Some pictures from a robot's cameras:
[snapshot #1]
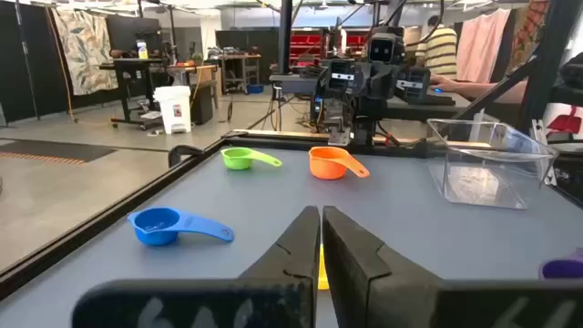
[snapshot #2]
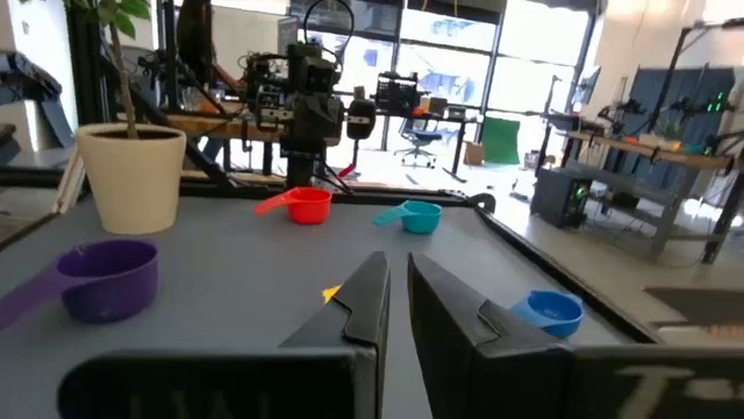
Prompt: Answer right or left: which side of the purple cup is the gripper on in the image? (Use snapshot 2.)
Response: right

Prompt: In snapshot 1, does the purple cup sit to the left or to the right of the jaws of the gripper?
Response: right

